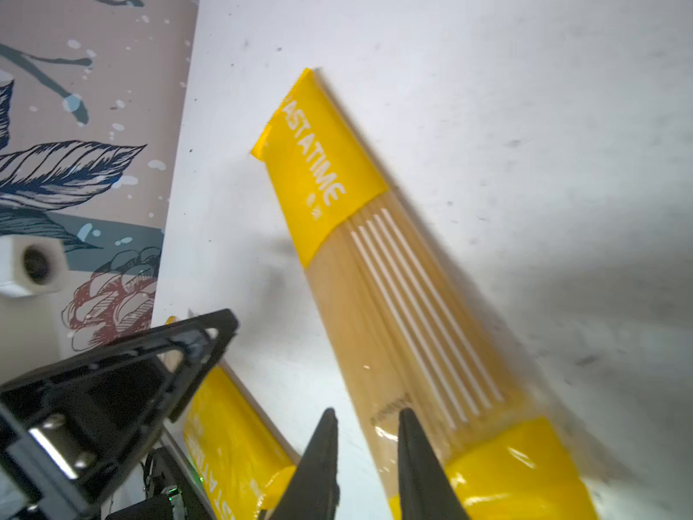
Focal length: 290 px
pixel column 417, row 277 depth value (cm): 15.6
pixel column 509, row 262 distance from viewpoint (cm): 13.4
pixel column 682, row 196 camera depth (cm): 9.5
pixel column 393, row 390 distance from pixel column 460, row 60 (cm): 17.6
